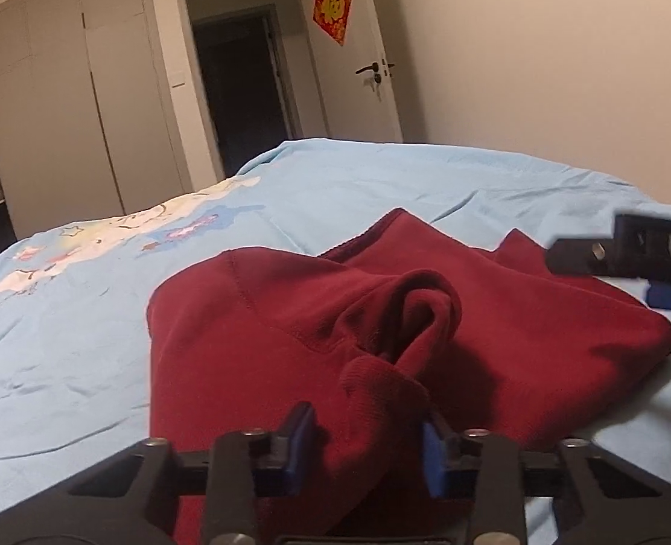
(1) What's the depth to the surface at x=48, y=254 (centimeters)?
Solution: That's 135.2 centimeters.
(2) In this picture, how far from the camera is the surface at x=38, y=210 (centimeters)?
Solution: Roughly 275.8 centimeters from the viewpoint.
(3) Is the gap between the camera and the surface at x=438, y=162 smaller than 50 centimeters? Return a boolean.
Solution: false
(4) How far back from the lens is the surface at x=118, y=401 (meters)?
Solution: Depth: 0.326 meters.
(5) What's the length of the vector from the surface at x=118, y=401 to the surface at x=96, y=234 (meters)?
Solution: I'd say 1.289 meters.
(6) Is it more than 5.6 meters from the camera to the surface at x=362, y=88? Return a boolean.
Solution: false
